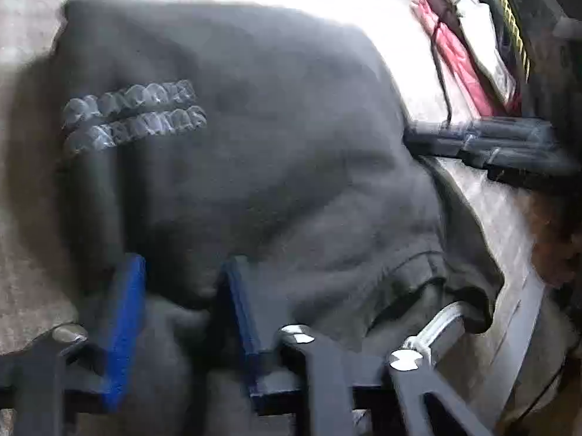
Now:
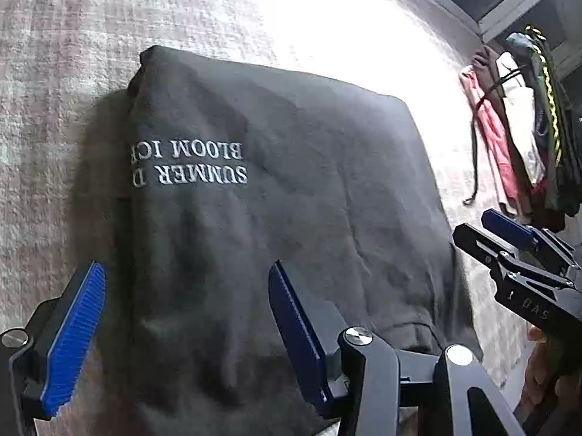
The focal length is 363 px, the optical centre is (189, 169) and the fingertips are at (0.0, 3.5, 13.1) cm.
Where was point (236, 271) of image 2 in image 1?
[207, 230]
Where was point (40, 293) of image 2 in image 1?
out of view
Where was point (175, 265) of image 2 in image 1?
[129, 235]
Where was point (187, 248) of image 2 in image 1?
[142, 214]
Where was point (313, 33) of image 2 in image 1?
out of view
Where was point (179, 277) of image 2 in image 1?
[137, 247]
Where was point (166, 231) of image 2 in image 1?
[114, 199]
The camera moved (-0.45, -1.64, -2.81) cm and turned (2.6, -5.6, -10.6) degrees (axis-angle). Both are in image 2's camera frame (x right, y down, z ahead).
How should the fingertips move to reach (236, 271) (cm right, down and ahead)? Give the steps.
Match in image 1: (207, 230)
Lens distortion: too large to triangulate
Depth ≈ 15.1 cm
Right of the camera ≈ 2.0 cm
Down from the camera ≈ 4.4 cm
Offset = (right, down, depth) − fingertips = (2.0, 4.4, 15.1) − (0.0, 3.5, 13.1) = (2.0, 0.9, 2.0) cm
Would the fingertips close on that exact spot? no
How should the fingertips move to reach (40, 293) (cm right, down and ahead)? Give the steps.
Match in image 1: out of view, so can't triangulate
Depth ≈ 14.1 cm
Right of the camera ≈ -6.4 cm
Down from the camera ≈ 5.4 cm
Offset = (right, down, depth) − fingertips = (-6.4, 5.4, 14.1) − (0.0, 3.5, 13.1) = (-6.4, 1.9, 1.0) cm
Would the fingertips close on that exact spot? no
